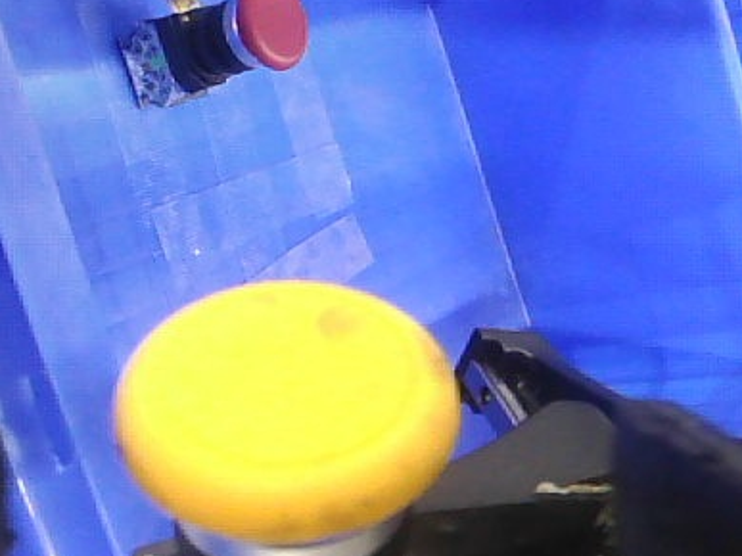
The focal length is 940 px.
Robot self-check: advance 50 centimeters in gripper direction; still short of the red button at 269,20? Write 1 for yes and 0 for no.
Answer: 0
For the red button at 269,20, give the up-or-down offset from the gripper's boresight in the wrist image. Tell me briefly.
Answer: Go 3.0 centimeters up.
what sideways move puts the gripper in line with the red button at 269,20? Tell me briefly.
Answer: 1.0 centimeters left.
